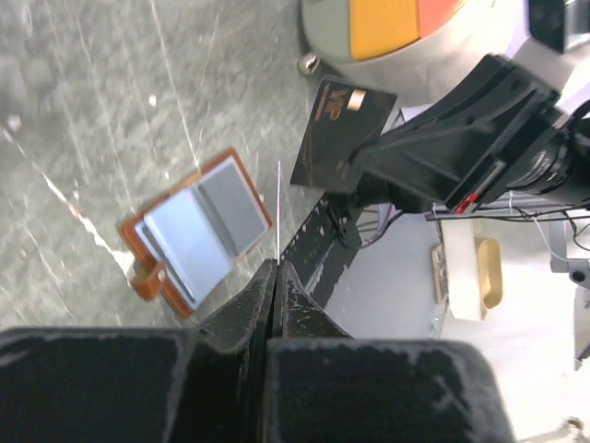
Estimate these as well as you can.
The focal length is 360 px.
The estimated depth of the point at [351, 313] from the camera is 57.8 centimetres.
The distance of the point at [28, 184] from the point at [159, 229] is about 9.9 centimetres.
A string stretched from the point at [125, 28] to the point at [58, 181] would measure 14.9 centimetres.
From the lens, the point at [178, 33] is about 35.3 centimetres away.
Measured from the camera, the point at [58, 181] is 26.3 centimetres away.
The Euclidean distance from the point at [351, 313] to the point at [553, 76] measures 42.6 centimetres.
